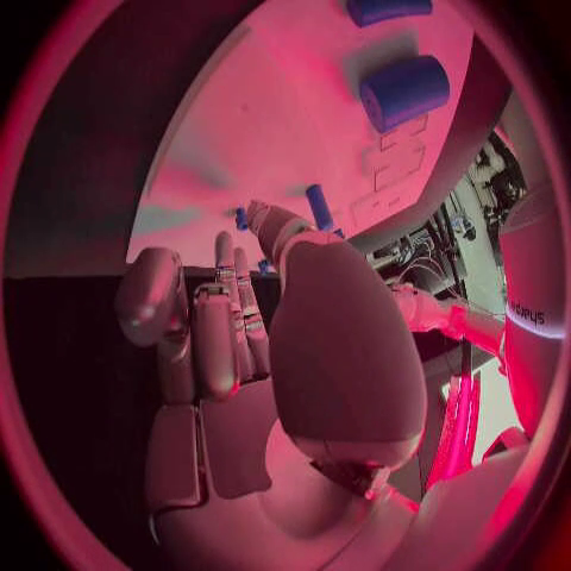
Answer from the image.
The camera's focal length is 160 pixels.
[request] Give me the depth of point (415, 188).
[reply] 22 centimetres
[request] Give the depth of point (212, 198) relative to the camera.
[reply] 13 centimetres
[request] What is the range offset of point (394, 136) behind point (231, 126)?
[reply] 3 centimetres
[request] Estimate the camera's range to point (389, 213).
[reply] 30 centimetres
